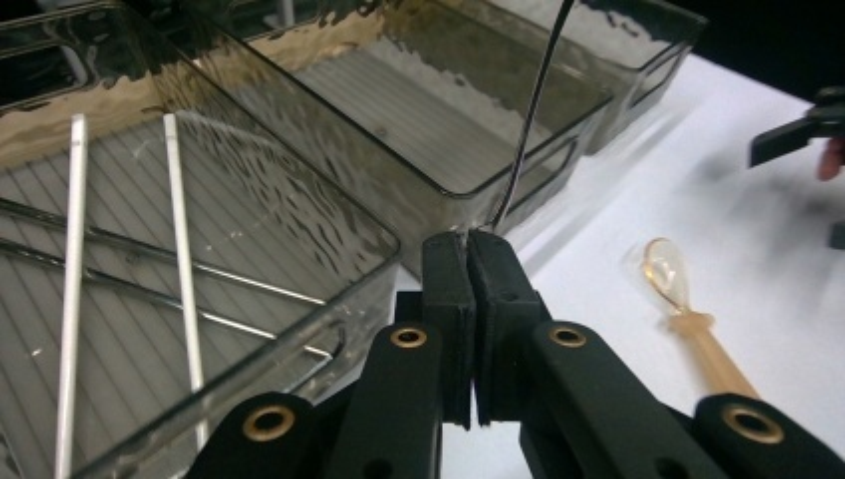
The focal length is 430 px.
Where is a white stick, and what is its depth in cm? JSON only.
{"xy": [172, 136], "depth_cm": 29.3}
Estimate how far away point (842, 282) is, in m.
0.294
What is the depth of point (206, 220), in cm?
25.9
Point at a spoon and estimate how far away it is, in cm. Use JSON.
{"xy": [664, 270], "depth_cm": 28.1}
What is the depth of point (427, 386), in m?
0.061
